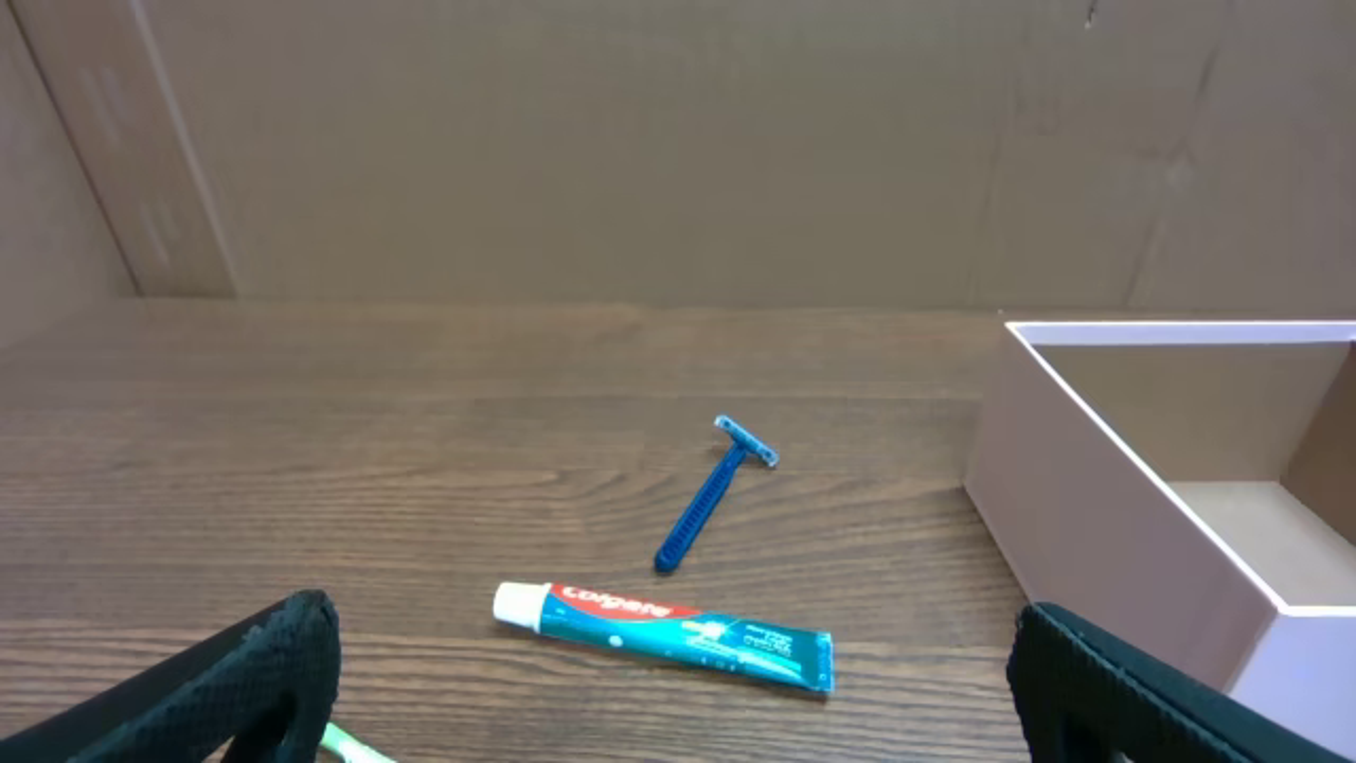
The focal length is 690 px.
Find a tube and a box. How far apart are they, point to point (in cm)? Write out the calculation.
Tube: pixel (708, 639), depth ≈ 28.1 cm
Box: pixel (1155, 539), depth ≈ 22.9 cm
Gap across the image ≈ 15.7 cm
Depth gap = 28.1 − 22.9 = 5.2 cm
Total distance = √(gap across the image² + depth gap²) = √(15.7² + 5.2²) = 16.5 cm
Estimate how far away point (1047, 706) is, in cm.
8.7
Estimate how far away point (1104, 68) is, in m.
0.51
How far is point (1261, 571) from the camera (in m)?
0.34
